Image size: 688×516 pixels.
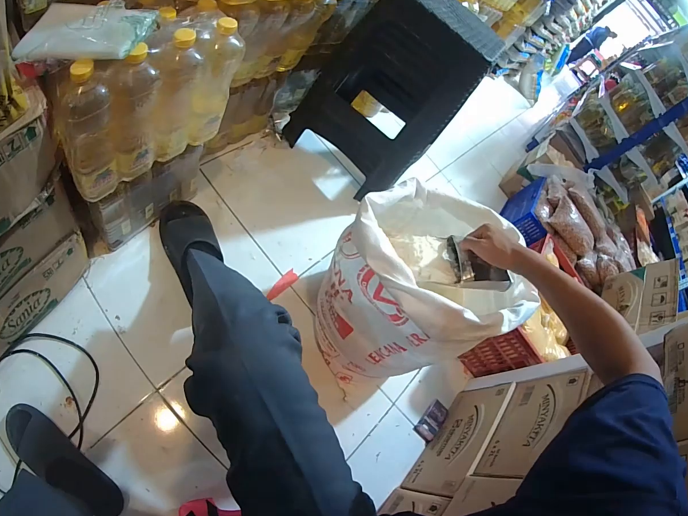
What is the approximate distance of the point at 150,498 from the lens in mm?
501

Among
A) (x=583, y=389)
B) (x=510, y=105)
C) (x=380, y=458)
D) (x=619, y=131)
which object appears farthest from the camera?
(x=510, y=105)

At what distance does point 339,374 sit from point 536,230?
81.8 cm

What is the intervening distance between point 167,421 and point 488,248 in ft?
2.187

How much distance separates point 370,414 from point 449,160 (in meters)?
1.039

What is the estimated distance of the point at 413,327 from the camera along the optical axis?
1.593ft

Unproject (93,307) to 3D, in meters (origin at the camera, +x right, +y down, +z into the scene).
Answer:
(-0.538, 0.099, 0.606)

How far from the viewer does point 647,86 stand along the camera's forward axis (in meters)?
1.127

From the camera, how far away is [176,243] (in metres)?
0.713

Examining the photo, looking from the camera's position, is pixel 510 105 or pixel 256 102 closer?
pixel 256 102

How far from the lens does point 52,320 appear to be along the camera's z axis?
544mm

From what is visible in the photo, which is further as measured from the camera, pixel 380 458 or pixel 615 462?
pixel 380 458

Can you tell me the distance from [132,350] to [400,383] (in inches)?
25.61

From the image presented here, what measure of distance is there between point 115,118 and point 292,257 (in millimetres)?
568

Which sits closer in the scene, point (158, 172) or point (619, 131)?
point (158, 172)

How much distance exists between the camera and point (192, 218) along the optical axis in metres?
0.765

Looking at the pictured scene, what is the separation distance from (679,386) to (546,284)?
306mm

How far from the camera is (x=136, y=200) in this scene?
2.003ft

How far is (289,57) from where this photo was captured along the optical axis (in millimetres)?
722

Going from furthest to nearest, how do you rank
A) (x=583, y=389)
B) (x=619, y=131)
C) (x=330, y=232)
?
(x=619, y=131) → (x=330, y=232) → (x=583, y=389)

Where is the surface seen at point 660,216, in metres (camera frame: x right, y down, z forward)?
(2.770, -0.404, 2.123)

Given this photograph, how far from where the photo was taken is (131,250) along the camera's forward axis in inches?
27.15

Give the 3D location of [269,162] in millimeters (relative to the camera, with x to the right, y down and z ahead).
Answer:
(-212, -270, 949)
